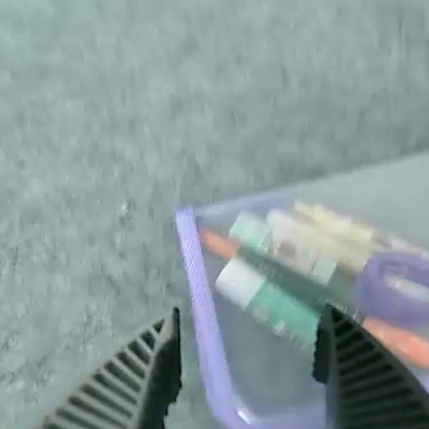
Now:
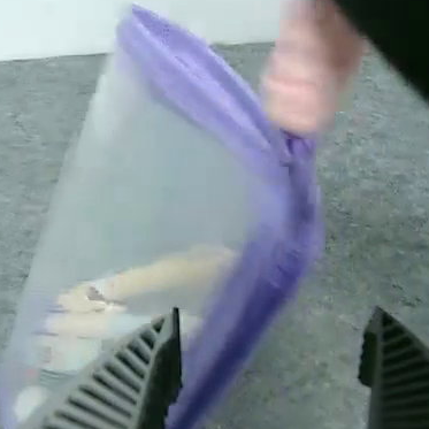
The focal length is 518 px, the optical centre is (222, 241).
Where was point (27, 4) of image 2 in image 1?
out of view
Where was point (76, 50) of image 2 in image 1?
out of view
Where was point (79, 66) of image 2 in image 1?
out of view
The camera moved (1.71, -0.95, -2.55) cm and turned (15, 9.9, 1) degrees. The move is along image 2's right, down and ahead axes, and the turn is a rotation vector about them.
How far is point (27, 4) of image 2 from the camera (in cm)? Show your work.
In image 1: out of view, so can't triangulate
Depth by eye ≈ 42.5 cm
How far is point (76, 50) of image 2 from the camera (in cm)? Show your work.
In image 1: out of view, so can't triangulate
Depth by eye ≈ 47.2 cm
